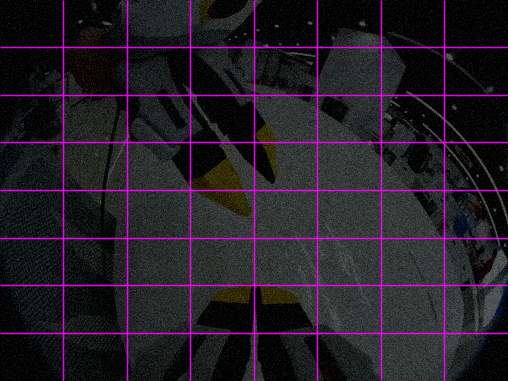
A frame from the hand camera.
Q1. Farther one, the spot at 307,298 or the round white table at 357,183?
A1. Of the spot at 307,298 and the round white table at 357,183, the one with the larger depth is the round white table at 357,183.

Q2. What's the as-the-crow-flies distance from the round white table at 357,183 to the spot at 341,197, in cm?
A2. Taking depth into account, the round white table at 357,183 and the spot at 341,197 are 14.1cm apart.

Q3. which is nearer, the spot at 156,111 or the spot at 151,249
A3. Between the spot at 156,111 and the spot at 151,249, the one closer to the camera is the spot at 156,111.

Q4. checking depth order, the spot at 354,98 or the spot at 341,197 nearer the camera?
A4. When the spot at 354,98 and the spot at 341,197 are compared by distance to the camera, the closer is the spot at 341,197.

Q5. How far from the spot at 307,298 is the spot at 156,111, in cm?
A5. The actual distance between the spot at 156,111 and the spot at 307,298 is close to 23.2cm.

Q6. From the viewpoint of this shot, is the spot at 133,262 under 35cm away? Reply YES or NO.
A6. YES

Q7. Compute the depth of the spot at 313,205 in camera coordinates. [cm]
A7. The distance between the lens and the spot at 313,205 is 29.6cm.

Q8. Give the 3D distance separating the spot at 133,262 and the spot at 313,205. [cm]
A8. Between the spot at 133,262 and the spot at 313,205, the distance is 29.7cm.

